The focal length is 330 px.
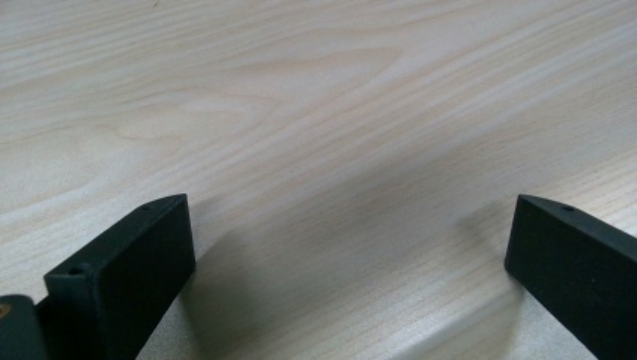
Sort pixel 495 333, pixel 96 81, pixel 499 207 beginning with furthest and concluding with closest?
pixel 96 81 → pixel 499 207 → pixel 495 333

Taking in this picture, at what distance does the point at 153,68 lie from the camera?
0.17 meters

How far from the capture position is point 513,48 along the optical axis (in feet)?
0.56

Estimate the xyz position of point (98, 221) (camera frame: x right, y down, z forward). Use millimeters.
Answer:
(-90, 17, 132)

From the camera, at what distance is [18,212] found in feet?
0.44

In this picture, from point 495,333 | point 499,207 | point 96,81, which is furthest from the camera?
point 96,81

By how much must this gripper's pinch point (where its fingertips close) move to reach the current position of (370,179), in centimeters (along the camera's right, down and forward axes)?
(1.2, -0.8, 2.5)

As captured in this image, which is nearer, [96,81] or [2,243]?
[2,243]

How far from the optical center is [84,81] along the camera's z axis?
167mm

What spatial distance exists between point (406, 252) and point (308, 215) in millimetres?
41

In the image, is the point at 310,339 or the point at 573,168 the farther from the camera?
the point at 573,168

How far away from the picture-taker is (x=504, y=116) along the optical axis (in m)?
0.15

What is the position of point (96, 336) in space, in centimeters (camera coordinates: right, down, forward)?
(-4.1, 2.9, 6.0)

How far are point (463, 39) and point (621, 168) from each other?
95 mm

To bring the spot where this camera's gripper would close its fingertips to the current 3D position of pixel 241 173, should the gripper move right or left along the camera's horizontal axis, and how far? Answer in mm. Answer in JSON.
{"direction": "left", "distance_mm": 43}

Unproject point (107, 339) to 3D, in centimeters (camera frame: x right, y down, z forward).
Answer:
(-4.0, 3.0, 6.1)

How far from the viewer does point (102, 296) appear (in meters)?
0.06

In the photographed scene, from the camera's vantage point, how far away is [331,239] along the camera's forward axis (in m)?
0.13

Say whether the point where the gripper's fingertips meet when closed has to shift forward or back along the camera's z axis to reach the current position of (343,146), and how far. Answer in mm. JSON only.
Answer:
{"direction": "forward", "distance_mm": 33}

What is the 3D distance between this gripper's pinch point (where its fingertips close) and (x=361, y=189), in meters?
0.03

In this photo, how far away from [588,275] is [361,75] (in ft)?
0.41

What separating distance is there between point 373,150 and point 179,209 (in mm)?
87

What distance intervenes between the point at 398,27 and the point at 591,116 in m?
0.10

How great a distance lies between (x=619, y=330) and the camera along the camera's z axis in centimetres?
6.4

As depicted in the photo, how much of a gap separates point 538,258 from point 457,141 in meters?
0.07

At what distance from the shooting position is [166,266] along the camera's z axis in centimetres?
8.1

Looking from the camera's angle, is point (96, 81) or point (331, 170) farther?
point (96, 81)
